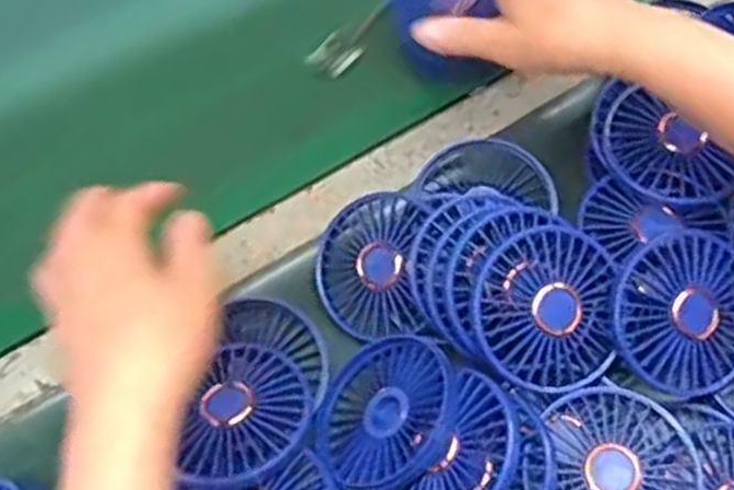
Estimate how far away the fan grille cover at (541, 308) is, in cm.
45.5
